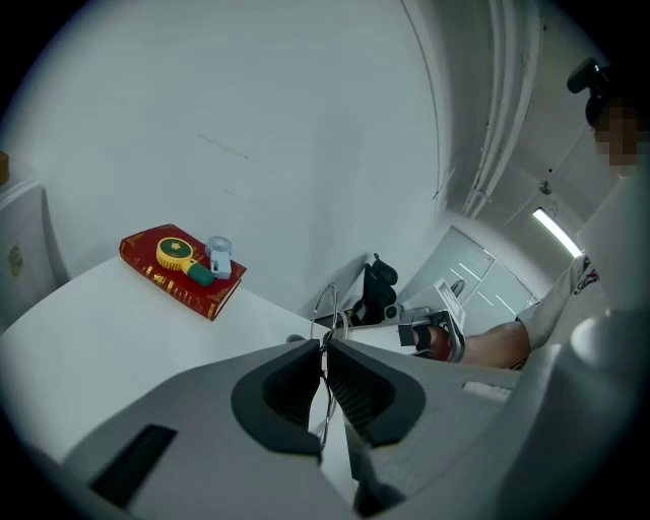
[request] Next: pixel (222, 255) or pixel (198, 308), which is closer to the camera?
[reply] pixel (198, 308)
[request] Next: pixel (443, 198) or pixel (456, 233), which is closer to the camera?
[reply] pixel (443, 198)
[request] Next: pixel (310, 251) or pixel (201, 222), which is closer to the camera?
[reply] pixel (201, 222)
